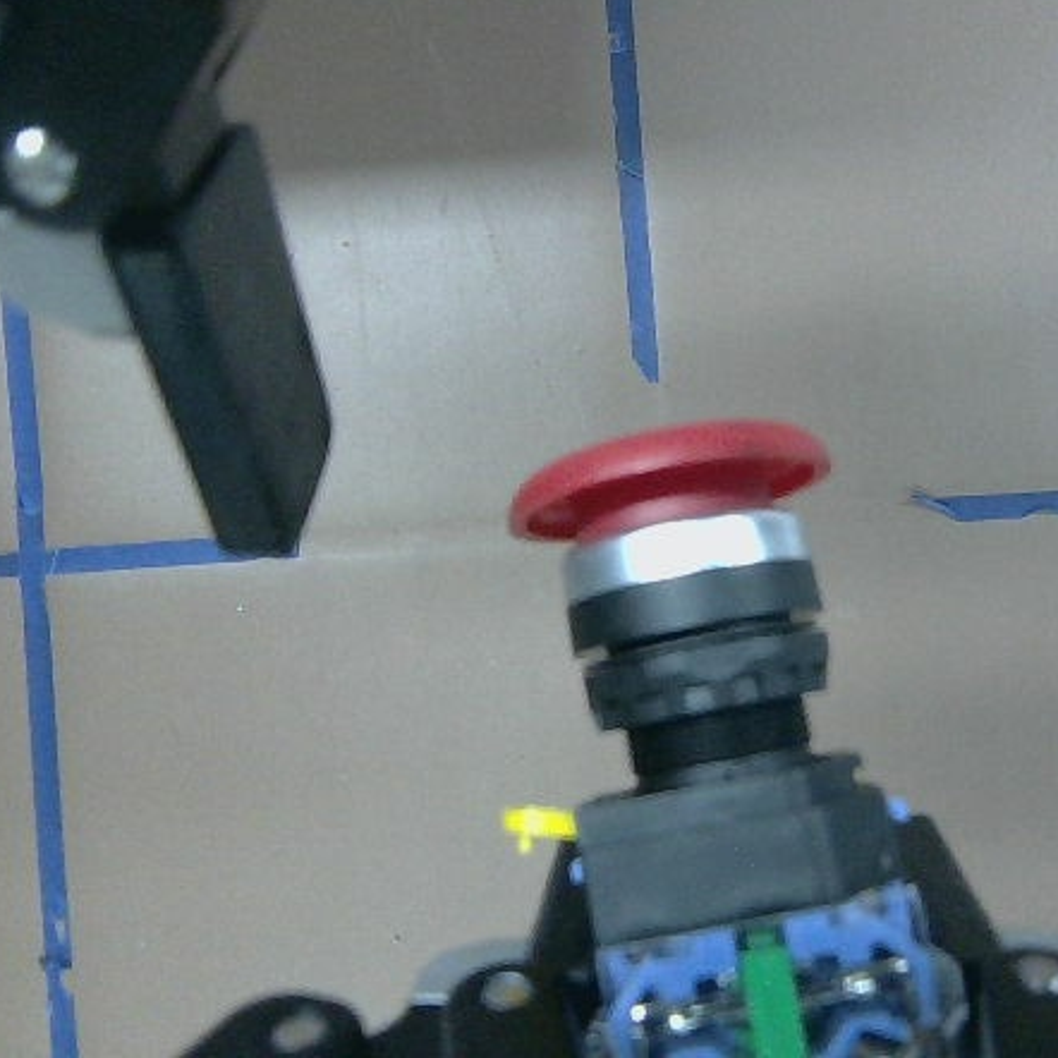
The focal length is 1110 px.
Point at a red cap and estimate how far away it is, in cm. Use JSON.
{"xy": [724, 465], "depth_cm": 12.0}
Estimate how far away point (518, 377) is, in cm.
43.1
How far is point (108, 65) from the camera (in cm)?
8.1
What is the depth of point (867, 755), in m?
0.433
